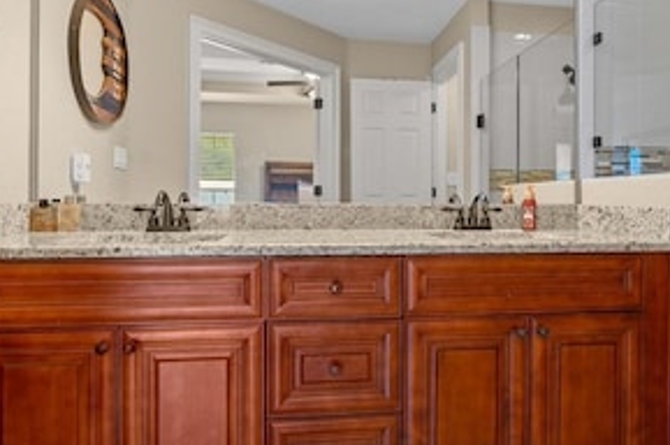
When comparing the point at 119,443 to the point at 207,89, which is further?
the point at 207,89

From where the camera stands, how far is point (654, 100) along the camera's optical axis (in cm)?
222

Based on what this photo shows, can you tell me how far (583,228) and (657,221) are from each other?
0.42 metres

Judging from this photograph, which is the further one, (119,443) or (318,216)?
(318,216)

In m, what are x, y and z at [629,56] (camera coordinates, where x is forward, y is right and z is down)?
(2.24, 1.15, -0.64)

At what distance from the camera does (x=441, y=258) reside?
1.71m

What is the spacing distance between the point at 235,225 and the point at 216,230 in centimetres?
7

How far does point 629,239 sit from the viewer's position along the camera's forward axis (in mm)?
1809

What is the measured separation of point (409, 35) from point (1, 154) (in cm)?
143

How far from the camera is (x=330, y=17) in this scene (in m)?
2.22

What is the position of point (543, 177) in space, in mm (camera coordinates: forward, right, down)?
(2310, 825, -181)

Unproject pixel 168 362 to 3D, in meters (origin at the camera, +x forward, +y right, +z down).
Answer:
(1.64, -0.43, 0.36)

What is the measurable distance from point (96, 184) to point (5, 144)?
1.03 feet

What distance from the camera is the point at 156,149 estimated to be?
2187mm

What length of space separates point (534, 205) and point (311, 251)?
102 cm

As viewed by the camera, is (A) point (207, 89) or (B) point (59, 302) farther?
(A) point (207, 89)

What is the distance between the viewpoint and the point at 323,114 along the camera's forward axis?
225cm

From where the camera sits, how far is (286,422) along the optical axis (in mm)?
1678

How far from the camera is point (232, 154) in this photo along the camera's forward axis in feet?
7.29

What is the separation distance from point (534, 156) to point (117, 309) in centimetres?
158

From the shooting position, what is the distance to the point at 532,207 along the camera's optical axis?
7.34 feet
